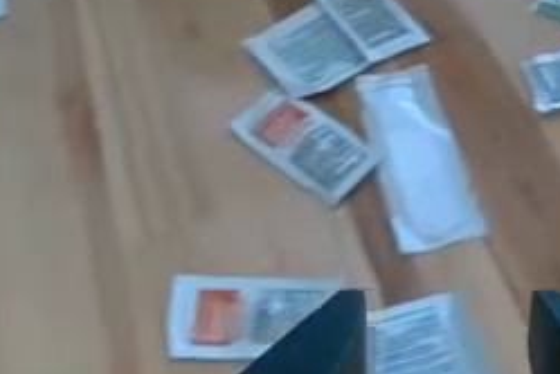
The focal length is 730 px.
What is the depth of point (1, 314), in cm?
26.9
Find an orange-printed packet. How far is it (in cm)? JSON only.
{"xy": [232, 314], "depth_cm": 26.7}
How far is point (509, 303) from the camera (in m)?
0.267
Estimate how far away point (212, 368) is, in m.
0.256
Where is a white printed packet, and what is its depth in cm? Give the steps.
Location: (322, 156)
Edges: (284, 170), (325, 114)
Apparent span = sqrt((325 - 284)**2 + (170 - 114)**2) = 69 px
True span ~ 3.1 cm
Distance from the camera = focal length * true span / apparent span = 730 * 3.1 / 69 = 32.8 cm
